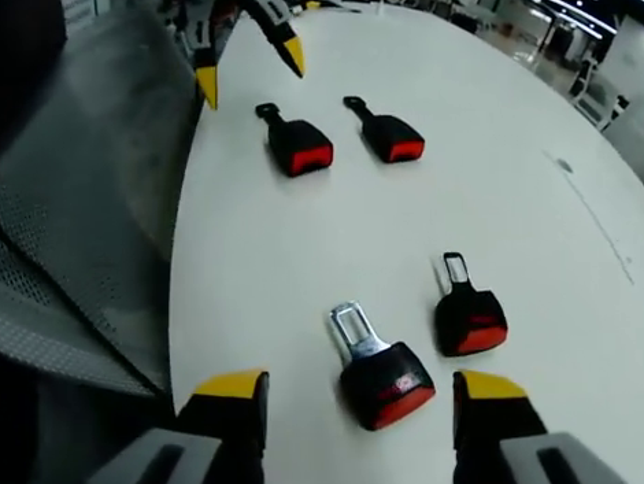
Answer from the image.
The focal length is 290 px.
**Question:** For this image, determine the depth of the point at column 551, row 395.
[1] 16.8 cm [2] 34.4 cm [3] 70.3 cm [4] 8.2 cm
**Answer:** [1]

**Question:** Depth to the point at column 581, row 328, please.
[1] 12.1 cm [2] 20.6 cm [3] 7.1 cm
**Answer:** [2]

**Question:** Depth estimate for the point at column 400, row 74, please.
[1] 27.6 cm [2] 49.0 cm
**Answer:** [2]

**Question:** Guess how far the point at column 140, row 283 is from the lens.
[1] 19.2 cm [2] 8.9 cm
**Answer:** [1]

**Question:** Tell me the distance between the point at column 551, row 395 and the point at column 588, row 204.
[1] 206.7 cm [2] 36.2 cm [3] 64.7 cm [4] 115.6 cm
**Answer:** [2]

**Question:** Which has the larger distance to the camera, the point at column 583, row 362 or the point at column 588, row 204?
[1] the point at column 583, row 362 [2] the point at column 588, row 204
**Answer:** [2]

